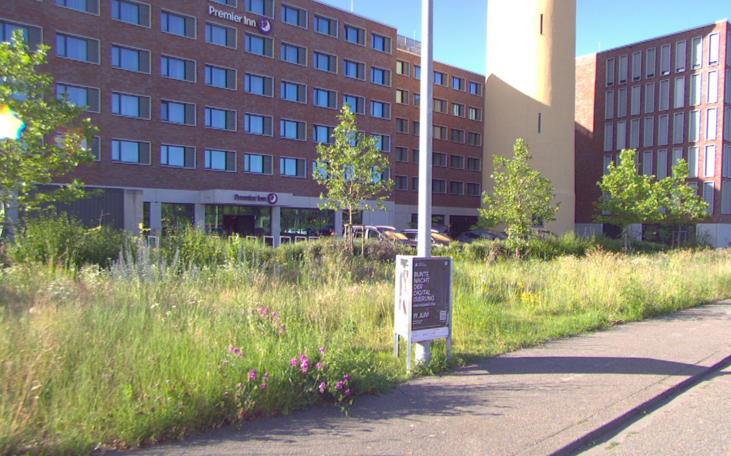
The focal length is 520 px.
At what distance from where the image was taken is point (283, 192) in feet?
129

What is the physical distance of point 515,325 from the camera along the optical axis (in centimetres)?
814

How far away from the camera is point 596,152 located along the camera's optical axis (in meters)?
59.4

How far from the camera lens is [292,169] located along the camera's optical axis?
140ft

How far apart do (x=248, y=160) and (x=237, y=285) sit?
32.4 m

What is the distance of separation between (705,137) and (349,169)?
48.1 m

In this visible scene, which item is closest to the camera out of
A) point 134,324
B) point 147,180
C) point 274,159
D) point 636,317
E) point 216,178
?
point 134,324

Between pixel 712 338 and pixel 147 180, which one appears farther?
pixel 147 180

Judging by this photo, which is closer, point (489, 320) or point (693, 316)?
point (489, 320)

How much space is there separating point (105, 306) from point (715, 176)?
57896 millimetres

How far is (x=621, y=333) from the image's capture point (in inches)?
323

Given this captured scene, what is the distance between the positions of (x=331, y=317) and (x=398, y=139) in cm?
4930

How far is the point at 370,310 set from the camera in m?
8.52

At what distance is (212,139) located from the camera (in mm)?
38030

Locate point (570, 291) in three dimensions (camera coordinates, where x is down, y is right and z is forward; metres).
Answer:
(1.20, 3.97, 10.27)

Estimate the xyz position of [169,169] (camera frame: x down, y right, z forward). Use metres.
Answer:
(-3.97, -13.86, 35.84)

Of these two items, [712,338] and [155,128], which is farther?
[155,128]

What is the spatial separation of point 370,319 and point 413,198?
5070cm

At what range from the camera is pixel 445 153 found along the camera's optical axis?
61347mm

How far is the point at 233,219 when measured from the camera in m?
48.0

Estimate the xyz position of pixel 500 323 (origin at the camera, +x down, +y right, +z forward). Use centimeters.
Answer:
(124, 181, 705)

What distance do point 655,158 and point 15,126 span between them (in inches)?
2286

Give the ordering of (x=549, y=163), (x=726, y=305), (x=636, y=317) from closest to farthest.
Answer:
(x=636, y=317)
(x=726, y=305)
(x=549, y=163)
